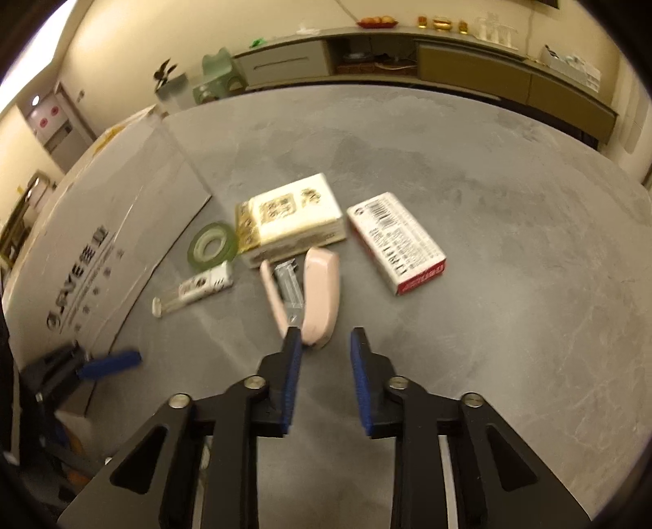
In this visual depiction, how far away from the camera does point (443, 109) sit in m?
0.255

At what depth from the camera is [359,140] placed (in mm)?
242

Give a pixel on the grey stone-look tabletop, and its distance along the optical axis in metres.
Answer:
[509,285], 0.136 metres

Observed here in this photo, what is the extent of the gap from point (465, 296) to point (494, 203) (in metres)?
0.094

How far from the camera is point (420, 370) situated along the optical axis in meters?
0.127

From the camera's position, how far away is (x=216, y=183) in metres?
0.258

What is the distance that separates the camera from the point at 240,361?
0.151m

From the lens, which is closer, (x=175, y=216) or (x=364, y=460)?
(x=364, y=460)

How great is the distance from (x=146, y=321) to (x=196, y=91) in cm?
199.2

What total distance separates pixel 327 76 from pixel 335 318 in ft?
4.893

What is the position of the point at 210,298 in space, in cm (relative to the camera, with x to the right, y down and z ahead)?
(-8.7, 2.2, 18.1)

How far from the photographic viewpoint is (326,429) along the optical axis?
0.396 ft

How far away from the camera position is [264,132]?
0.299 m

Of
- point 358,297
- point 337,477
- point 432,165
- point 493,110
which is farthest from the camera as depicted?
point 493,110

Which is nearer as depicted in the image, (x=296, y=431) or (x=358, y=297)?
(x=296, y=431)

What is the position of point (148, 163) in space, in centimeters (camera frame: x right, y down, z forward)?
(-14.9, -9.1, 16.3)

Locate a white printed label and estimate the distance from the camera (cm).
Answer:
(192, 289), 17.7 cm

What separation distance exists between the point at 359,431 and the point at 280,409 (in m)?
0.075

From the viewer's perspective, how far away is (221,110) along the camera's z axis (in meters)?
0.412
